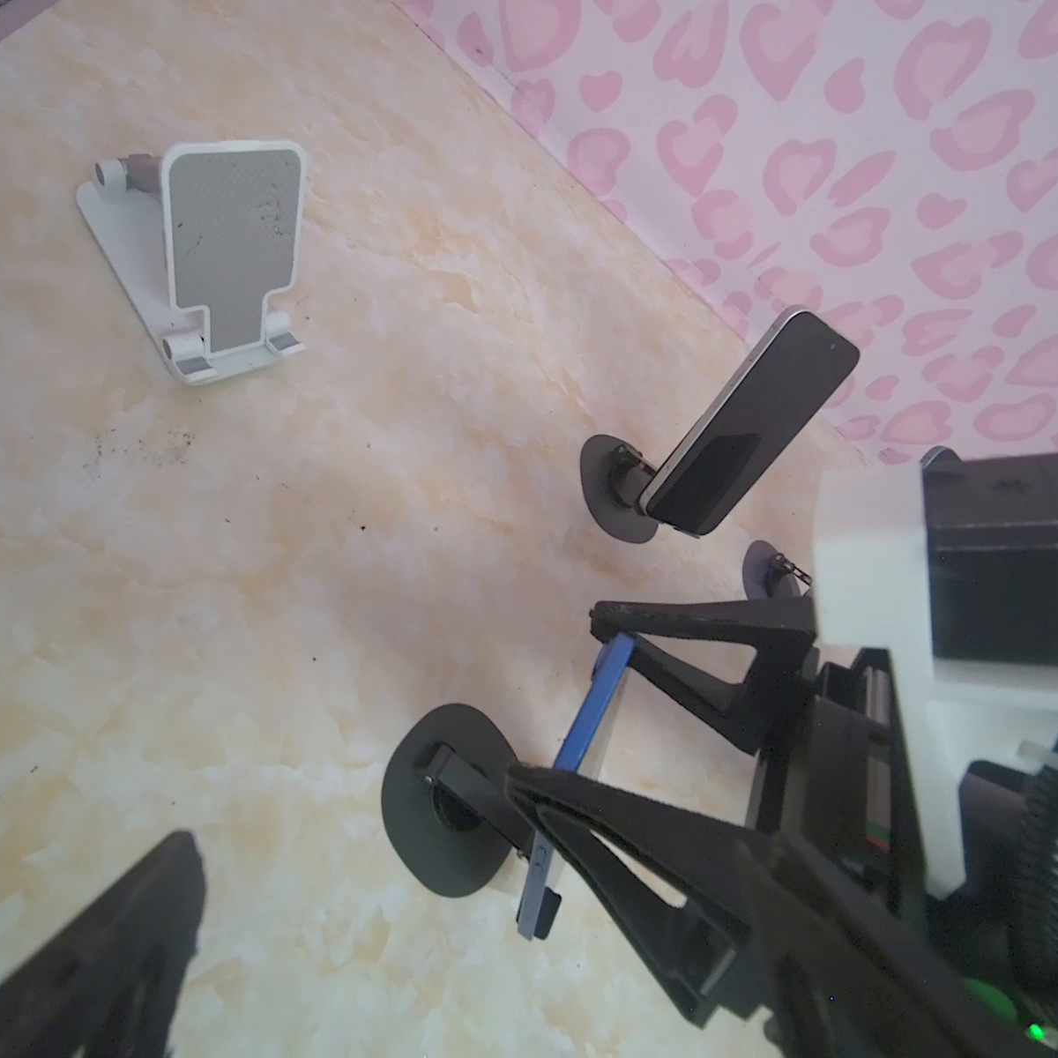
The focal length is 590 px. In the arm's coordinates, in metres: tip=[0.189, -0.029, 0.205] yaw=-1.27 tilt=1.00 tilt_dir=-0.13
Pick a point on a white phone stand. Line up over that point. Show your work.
White phone stand: pixel (190, 214)
Going straight down, the gripper lands at: (207, 831)
Gap right in the image ~ -0.057 m
Gap up in the image ~ 0.218 m
Image right, in the arm's axes = (cos(yaw), sin(yaw)) = (cos(-1.27), sin(-1.27)) = (0.296, -0.955)
Image up, in the arm's axes = (-sin(yaw), cos(yaw)) = (0.955, 0.296)
Move = gap right * image right + gap up * image up = -0.057 * (0.296, -0.955) + 0.218 * (0.955, 0.296) = (0.191, 0.119) m
Goal = tip + move = (0.189, -0.029) + (0.191, 0.119) = (0.380, 0.090) m
Length of the move = sqrt(0.191**2 + 0.119**2) = 0.225 m
Lined up before moving (within 0.02 m)? 0.225 >= 0.02, so no
